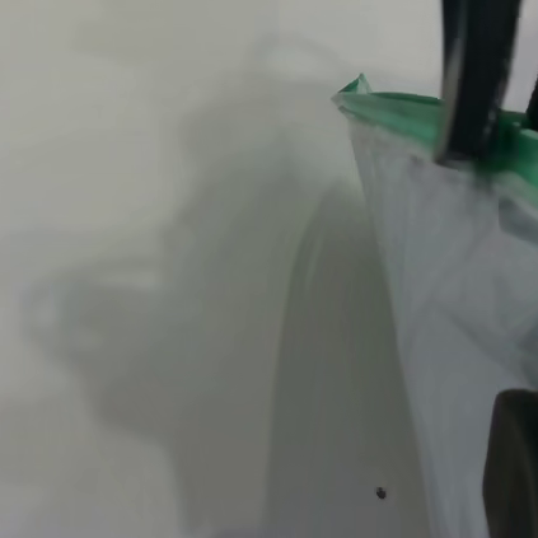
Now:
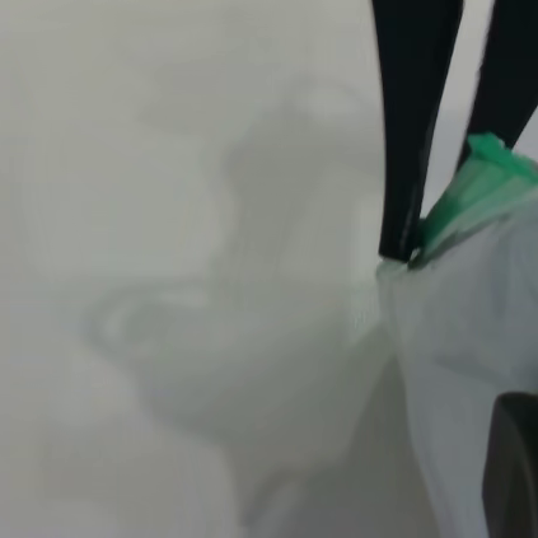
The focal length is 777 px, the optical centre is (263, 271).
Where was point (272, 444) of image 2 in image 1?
[201, 386]
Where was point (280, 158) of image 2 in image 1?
[217, 88]
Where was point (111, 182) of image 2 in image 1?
[32, 106]
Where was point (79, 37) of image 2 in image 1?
out of view
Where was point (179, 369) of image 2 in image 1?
[103, 307]
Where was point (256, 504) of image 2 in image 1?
[182, 448]
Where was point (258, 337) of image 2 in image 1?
[189, 275]
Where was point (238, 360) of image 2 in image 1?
[167, 299]
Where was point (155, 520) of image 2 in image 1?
[73, 465]
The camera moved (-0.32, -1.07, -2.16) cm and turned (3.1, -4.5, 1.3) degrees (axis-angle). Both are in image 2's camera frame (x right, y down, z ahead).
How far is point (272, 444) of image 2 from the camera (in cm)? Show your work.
Match in image 1: (201, 386)
Lens distortion: small
Without the rotation = (201, 386) rotated by (-3.1, 4.5, -1.3) degrees = (265, 430)
Parallax in y = 430 − 444 = -14 px
Pixels from centre = 430 − 271 = 159 px
Depth = (focal length × move down − pixels from centre × move ahead) ÷ parallax = (777 × (-1.07) − 159 × (-2.16)) ÷ (-14) = (-831.39 − (-343.44)) ÷ (-14) = -487.95 ÷ (-14) = 34.9 cm
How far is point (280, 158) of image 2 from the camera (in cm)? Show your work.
Match in image 1: (217, 88)
Lens distortion: small
Without the rotation = (217, 88) rotated by (-3.1, 4.5, -1.3) degrees = (275, 133)
Parallax in y = 133 − 158 = -25 px
Pixels from centre = 133 − 271 = -138 px
Depth = (focal length × move down − pixels from centre × move ahead) ÷ parallax = (777 × (-1.07) − (-138) × (-2.16)) ÷ (-25) = (-831.39 − 298.08) ÷ (-25) = -1129.47 ÷ (-25) = 45.2 cm
